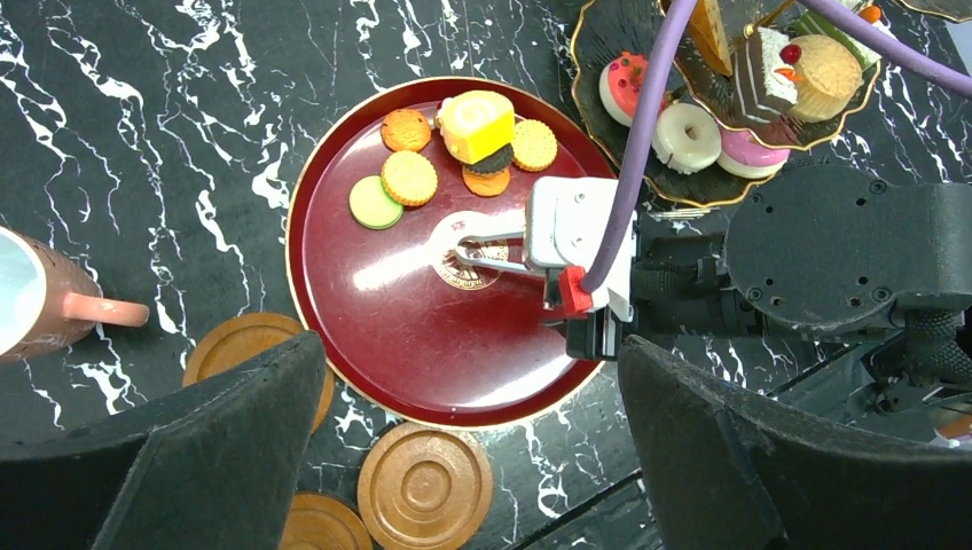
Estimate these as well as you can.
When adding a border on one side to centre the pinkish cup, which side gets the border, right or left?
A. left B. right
A
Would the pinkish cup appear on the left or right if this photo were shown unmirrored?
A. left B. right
A
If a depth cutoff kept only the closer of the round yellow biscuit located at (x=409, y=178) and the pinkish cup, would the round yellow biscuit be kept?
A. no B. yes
A
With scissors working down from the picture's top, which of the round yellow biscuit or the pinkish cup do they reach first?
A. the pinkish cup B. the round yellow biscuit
B
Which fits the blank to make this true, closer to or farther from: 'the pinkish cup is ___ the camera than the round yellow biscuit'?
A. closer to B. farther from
A
